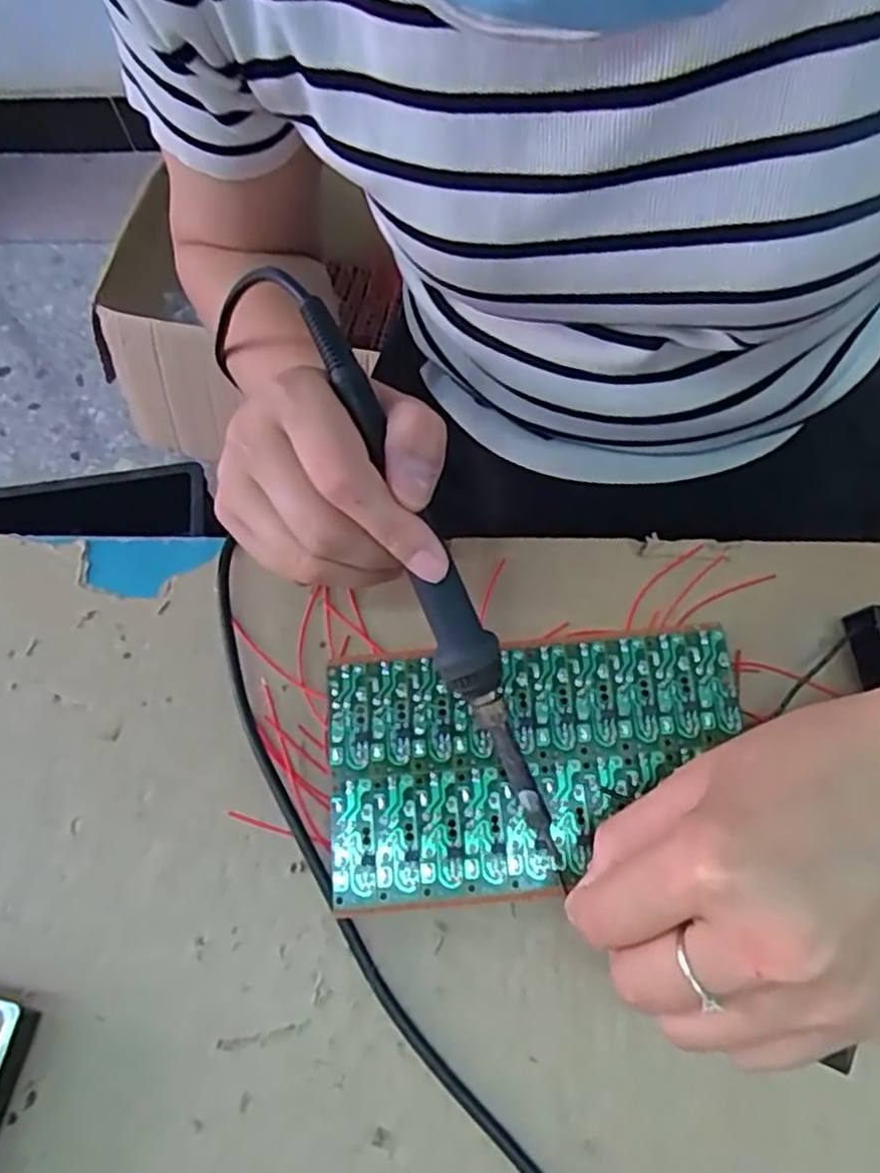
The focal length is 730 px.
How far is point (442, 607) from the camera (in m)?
0.253
